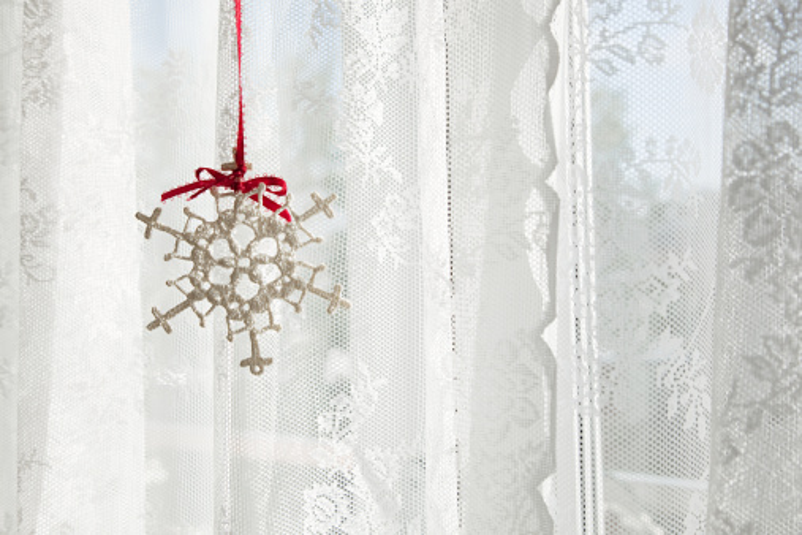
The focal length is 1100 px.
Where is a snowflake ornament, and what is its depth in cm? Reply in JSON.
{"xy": [244, 265], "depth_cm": 52.6}
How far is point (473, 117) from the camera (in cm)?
51.9
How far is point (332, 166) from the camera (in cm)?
56.1
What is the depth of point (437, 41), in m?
0.53
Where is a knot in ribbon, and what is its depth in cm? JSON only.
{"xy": [234, 185], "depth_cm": 49.5}
